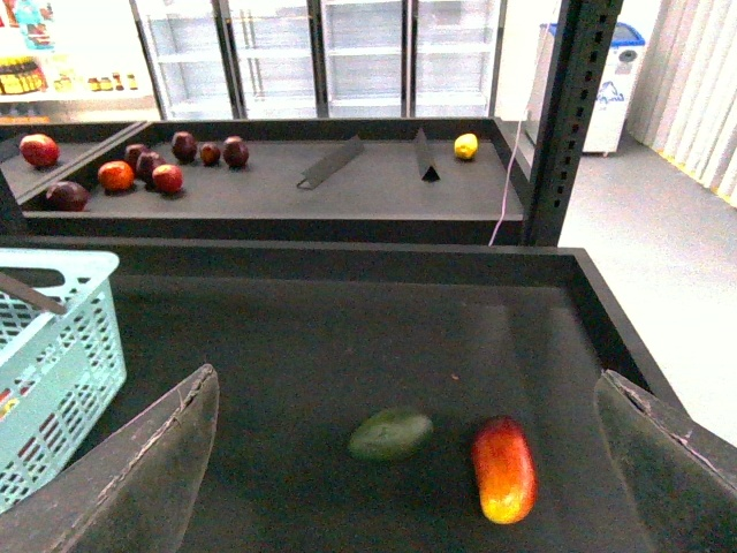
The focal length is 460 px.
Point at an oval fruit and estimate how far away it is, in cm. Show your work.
Position in the image: (506, 468)
Edges: (495, 420), (514, 522)
Size in the image = √((514 − 495)² + (522 − 420)²) = 104 px
Physical size ≈ 10.3 cm
Distance = focal length × physical size ÷ size in the image = 460 × 10.3 ÷ 104 = 45.6 cm
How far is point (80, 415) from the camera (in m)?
0.535
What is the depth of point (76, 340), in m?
0.508
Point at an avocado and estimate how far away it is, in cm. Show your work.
Position in the image: (390, 433)
Edges: (352, 454), (427, 417)
Size in the image = √((427 − 352)² + (454 − 417)²) = 84 px
Physical size ≈ 9.5 cm
Distance = focal length × physical size ÷ size in the image = 460 × 9.5 ÷ 84 = 52.0 cm
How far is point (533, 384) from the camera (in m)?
0.623
